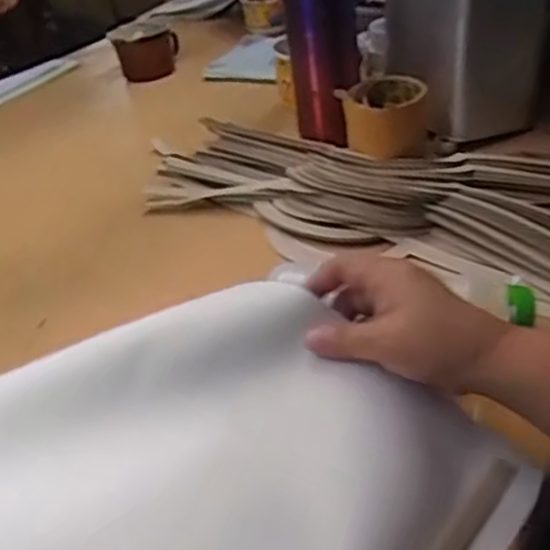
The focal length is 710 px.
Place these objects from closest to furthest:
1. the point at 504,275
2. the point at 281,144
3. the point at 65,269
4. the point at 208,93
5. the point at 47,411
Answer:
the point at 47,411, the point at 504,275, the point at 65,269, the point at 281,144, the point at 208,93

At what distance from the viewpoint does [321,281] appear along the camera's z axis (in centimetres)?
41.0

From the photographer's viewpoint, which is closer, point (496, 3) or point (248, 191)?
point (248, 191)

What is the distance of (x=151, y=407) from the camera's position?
38.5cm

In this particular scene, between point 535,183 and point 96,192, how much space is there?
448mm

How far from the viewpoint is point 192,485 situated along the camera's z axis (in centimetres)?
36.2

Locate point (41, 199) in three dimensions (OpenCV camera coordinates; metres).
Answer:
(-0.268, -0.087, 0.824)

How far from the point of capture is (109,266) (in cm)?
62.8

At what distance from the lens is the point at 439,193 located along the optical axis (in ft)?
1.947

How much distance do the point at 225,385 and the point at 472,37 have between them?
0.497 metres

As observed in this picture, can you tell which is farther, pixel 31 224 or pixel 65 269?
pixel 31 224

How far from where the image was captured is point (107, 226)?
0.690 metres

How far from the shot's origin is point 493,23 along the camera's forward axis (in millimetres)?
726

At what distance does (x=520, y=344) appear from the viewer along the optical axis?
14.52 inches

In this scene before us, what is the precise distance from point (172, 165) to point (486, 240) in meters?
0.351

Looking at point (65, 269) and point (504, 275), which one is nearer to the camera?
point (504, 275)

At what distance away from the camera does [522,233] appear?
540 millimetres

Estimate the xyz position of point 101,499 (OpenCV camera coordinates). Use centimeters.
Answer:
(-8.5, 10.9, 35.1)

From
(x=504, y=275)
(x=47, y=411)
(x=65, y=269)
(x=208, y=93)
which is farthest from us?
(x=208, y=93)

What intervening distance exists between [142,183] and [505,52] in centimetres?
41.3

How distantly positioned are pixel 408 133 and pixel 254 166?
0.531ft

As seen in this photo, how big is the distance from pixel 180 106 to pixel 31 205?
0.248 meters

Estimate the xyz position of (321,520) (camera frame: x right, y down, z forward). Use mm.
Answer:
(24, 123, 357)
